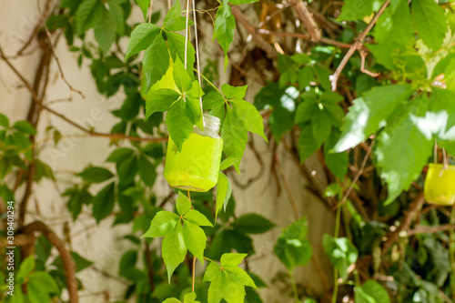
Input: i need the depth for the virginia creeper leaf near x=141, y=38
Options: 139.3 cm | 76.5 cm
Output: 76.5 cm
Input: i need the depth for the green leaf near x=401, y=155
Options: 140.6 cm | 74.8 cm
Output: 74.8 cm
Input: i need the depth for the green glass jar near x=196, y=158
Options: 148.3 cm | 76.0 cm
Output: 76.0 cm
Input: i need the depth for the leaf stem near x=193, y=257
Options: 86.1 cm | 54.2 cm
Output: 86.1 cm
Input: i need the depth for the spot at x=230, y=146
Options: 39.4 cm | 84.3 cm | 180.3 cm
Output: 84.3 cm
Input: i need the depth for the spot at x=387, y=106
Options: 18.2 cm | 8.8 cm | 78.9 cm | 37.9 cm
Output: 78.9 cm
